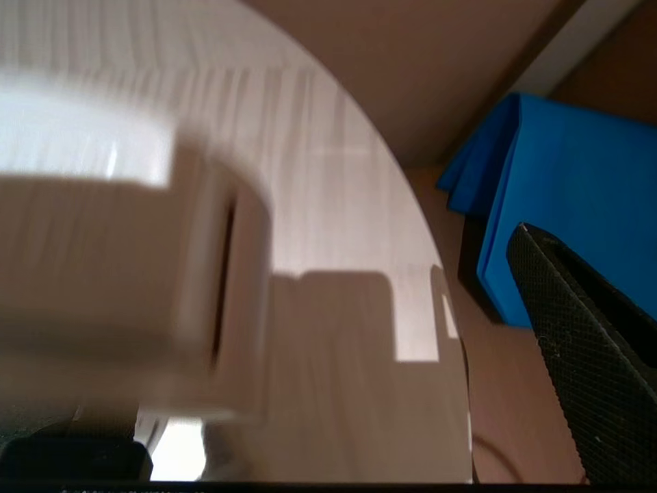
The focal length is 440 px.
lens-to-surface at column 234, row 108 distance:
0.244 m
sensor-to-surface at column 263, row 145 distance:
0.239 m
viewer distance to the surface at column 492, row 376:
0.517 m
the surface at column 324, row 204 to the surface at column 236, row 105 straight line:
0.076 m
